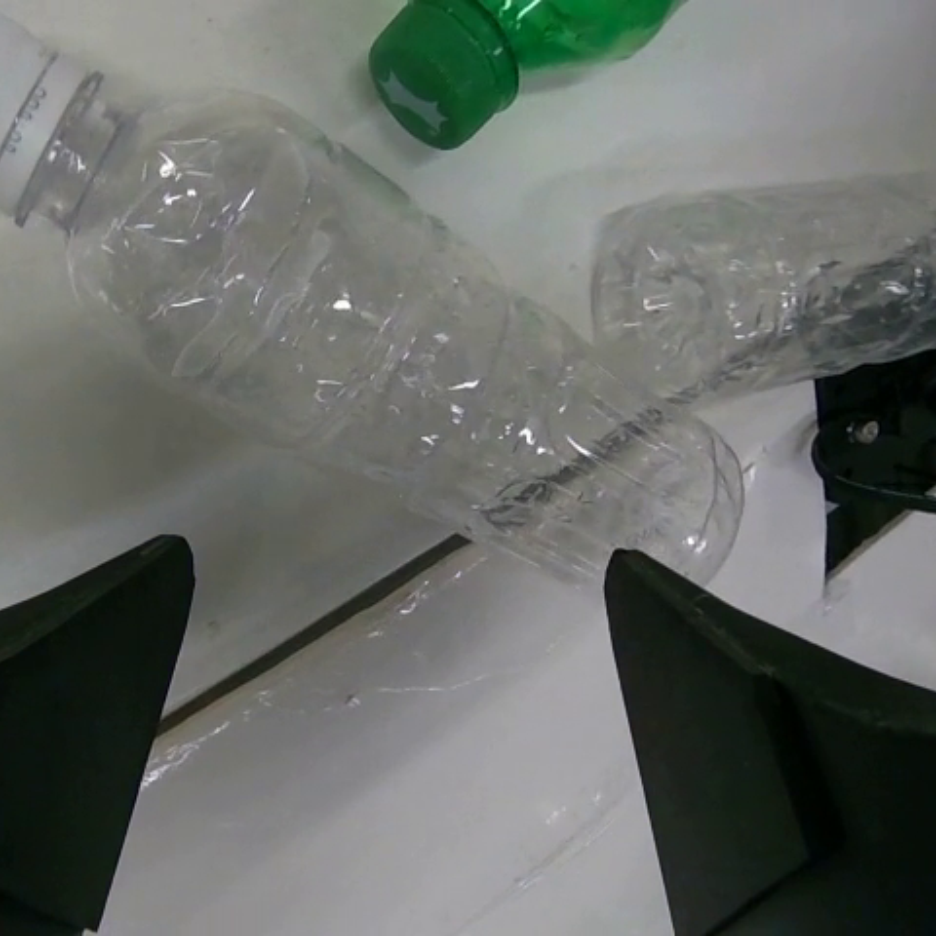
Counting pixel columns from the left edge, does the colourless plastic bottle at [275, 277] come before the middle column? Answer: Yes.
If the aim is to nudge the green bottle at [449, 59] so it ends up nearer the colourless plastic bottle at [275, 277], should the gripper contact the green bottle at [449, 59] on its right or left side from the camera's perspective? Answer: Right.
